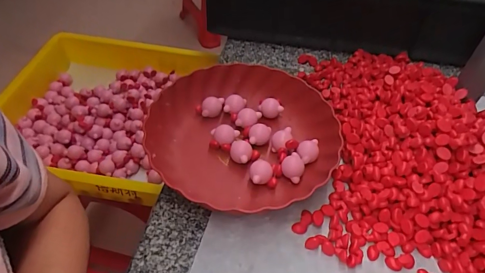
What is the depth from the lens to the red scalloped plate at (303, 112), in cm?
46.9
